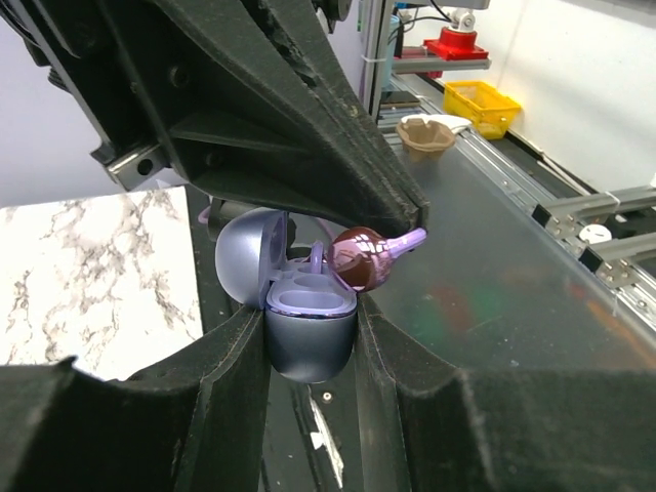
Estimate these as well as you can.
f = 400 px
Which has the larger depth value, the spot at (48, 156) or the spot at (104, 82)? The spot at (48, 156)
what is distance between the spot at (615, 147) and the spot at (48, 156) 244.4 centimetres
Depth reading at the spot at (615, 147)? 207.0 centimetres
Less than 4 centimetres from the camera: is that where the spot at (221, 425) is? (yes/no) No
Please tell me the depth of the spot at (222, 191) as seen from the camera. 13.6 centimetres
